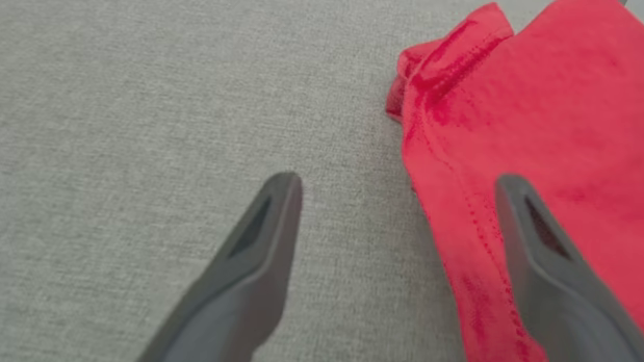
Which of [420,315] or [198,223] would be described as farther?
[198,223]

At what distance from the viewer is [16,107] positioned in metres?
0.222

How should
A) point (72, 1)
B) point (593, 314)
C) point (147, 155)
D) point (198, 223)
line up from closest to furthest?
point (593, 314), point (198, 223), point (147, 155), point (72, 1)

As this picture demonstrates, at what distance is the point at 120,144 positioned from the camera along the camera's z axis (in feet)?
0.675

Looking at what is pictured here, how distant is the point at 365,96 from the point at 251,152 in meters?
0.059

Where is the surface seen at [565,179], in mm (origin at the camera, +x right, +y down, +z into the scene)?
(84, 0, 165)

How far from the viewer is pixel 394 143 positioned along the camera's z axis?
0.205 metres

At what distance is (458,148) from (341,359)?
85 millimetres

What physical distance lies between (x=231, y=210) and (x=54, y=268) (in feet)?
0.173

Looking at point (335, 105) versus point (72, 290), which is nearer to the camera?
point (72, 290)

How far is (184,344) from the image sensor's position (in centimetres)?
7.2

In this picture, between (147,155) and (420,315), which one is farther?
(147,155)

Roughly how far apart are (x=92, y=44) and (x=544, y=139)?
0.211 metres

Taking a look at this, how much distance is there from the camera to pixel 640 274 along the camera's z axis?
14.7cm

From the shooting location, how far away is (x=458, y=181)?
0.551 feet

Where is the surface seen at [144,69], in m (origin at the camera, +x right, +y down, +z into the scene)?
(-0.078, -0.050, 0.242)

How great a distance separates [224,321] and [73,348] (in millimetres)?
95

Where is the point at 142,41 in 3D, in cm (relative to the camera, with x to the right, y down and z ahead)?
(-8.6, -6.8, 26.2)

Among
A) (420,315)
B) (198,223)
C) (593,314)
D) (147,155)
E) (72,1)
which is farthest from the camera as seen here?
(72,1)

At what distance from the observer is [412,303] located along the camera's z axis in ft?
0.506

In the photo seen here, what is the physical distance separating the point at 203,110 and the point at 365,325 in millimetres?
116

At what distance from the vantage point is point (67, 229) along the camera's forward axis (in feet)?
0.582

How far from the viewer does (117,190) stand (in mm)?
189
